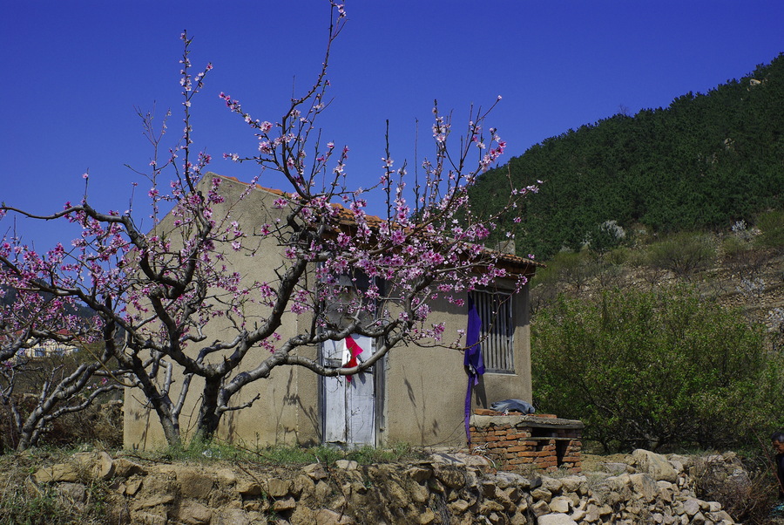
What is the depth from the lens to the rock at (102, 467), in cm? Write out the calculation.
Edges: (104, 451), (104, 480)
Real span across the line of sight ≈ 23.0 cm
Span in the image = 480 - 451 = 29 px
Focal length ≈ 710 px
Distance from the camera = focal length · real span / span in the image = 710 · 23.0 / 29 = 563.1 cm
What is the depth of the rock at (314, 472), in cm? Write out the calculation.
Edges: (302, 471), (326, 471)
Real span across the line of sight ≈ 22.5 cm
Span in the image = 326 - 302 = 24 px
Distance from the camera = focal length · real span / span in the image = 710 · 22.5 / 24 = 665.6 cm
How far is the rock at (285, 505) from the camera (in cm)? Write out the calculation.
Edges: (271, 507), (296, 502)
Real span across the line of sight ≈ 22.4 cm
Span in the image = √((296 - 271)² + (507 - 502)²) = 25 px
Distance from the camera = focal length · real span / span in the image = 710 · 22.4 / 25 = 636.2 cm
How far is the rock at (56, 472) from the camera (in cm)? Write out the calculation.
Edges: (33, 474), (79, 473)
Real span across the line of sight ≈ 36.3 cm
Span in the image = √((79 - 33)² + (474 - 473)²) = 46 px
Distance from the camera = focal length · real span / span in the image = 710 · 36.3 / 46 = 560.3 cm
